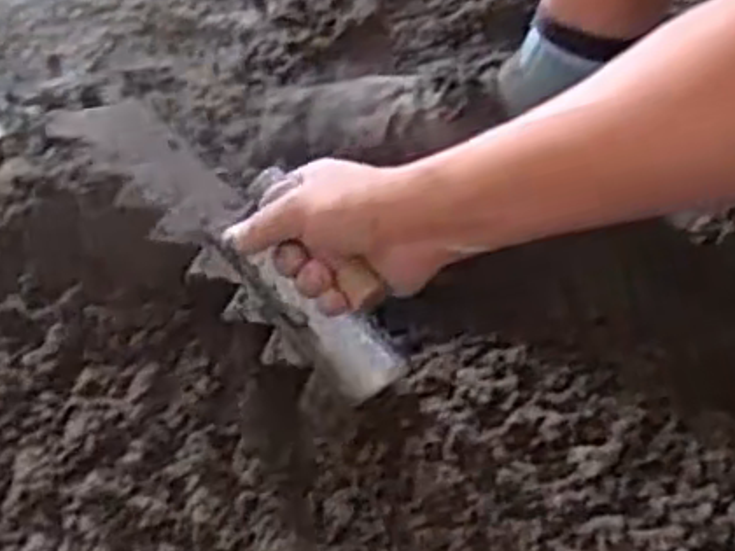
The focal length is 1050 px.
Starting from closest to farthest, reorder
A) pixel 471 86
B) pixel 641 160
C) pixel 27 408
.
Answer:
pixel 641 160
pixel 27 408
pixel 471 86

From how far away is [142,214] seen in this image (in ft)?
2.198

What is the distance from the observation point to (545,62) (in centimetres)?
68.5

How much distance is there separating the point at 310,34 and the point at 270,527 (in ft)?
1.376

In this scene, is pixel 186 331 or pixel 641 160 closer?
pixel 641 160

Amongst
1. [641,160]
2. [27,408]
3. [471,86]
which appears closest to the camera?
[641,160]

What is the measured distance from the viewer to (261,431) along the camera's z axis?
639 millimetres

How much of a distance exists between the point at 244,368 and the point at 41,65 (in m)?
0.331

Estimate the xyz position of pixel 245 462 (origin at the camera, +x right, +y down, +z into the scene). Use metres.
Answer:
(-0.074, 0.113, 0.629)

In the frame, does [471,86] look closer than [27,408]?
No

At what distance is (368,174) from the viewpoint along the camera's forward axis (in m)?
0.595

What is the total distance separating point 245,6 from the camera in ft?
2.830

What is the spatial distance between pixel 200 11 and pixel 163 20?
0.106ft

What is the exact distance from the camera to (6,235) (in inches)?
26.23

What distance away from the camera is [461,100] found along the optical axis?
0.709 m

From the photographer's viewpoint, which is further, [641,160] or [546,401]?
[546,401]

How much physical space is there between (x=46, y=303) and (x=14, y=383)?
0.056 metres

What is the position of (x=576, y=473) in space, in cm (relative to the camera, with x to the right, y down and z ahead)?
(12.4, 11.8, 65.2)

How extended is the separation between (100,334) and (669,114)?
14.39 inches

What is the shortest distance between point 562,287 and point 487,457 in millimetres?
148

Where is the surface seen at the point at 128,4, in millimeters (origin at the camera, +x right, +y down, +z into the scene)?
(-198, -225, 845)

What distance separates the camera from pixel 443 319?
72.0 centimetres

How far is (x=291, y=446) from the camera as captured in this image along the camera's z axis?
637mm
